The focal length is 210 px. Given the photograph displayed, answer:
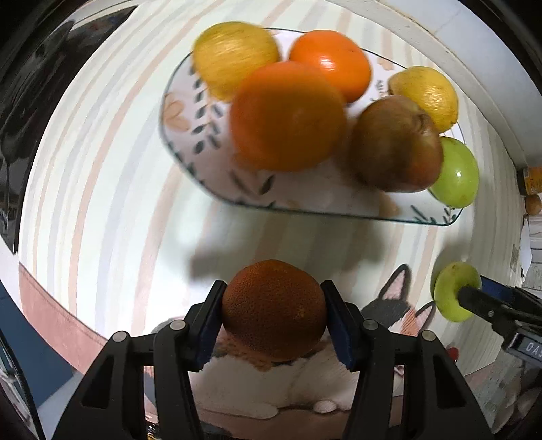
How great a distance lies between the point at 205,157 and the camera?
0.116 m

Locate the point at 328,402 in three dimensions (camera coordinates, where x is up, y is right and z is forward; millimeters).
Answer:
(-168, 55, 145)

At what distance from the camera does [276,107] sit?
7.8 cm

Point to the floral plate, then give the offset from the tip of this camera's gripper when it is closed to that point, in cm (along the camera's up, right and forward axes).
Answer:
(189, 135), offset (9.4, -5.2, -1.7)

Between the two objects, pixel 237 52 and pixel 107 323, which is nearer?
pixel 237 52

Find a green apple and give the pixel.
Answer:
[457,172]

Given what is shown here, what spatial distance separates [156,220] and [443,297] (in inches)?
9.66

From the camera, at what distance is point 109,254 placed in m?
0.125

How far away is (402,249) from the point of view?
0.152 m

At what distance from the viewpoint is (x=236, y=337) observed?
8.7cm

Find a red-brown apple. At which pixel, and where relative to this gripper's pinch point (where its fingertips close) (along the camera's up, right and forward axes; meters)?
(396, 143), offset (0.080, 0.064, -0.043)

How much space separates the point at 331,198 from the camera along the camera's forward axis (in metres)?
0.125

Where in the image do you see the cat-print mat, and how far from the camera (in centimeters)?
[399,305], 15.2 centimeters

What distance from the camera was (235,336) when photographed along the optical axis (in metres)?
0.087

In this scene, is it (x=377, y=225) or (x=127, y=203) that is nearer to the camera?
(x=127, y=203)

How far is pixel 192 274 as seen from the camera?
133mm

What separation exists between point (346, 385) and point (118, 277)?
22.0 cm

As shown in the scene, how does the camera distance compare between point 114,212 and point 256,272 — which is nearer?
point 256,272

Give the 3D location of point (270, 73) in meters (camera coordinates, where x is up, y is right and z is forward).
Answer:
(0.073, -0.001, 0.076)

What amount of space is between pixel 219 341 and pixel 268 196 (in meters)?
0.110

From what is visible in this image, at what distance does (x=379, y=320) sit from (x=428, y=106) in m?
0.178
